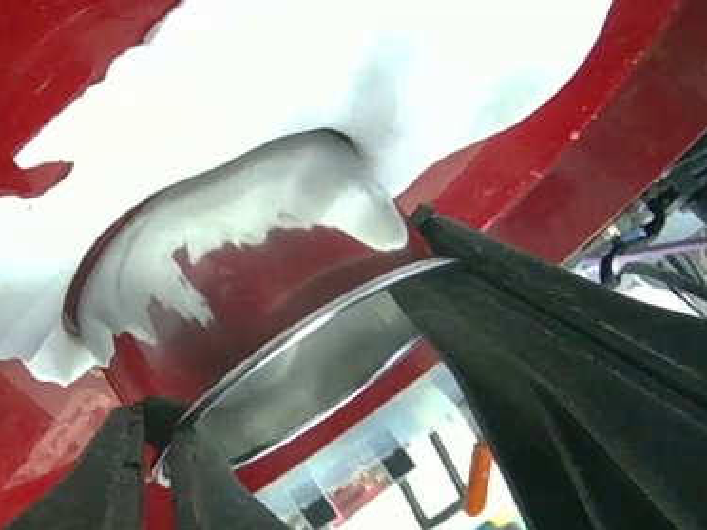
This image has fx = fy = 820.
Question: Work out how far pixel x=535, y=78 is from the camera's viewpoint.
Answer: 18.5 cm

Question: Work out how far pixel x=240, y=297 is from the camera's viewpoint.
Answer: 13.2 cm

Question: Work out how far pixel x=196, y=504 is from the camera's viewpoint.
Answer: 9.3 cm

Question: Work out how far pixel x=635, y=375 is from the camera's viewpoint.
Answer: 14.0 cm

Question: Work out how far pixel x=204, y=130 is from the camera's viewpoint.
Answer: 13.0 cm

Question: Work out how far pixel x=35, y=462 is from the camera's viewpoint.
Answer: 19.9 cm

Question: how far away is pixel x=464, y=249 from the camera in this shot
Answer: 15.7 cm

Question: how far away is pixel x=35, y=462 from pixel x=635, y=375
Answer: 14.2 cm

